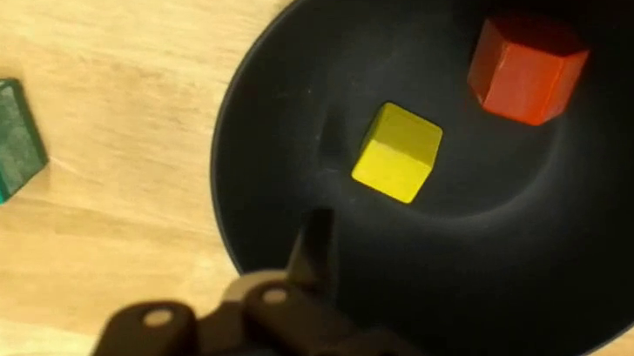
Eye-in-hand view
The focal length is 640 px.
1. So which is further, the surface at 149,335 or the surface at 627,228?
Looks like the surface at 627,228.
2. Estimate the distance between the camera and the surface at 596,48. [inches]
I'd say 8.7 inches.
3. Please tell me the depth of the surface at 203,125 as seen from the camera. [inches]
About 11.1 inches from the camera.
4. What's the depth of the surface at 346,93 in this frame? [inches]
About 10.2 inches from the camera.
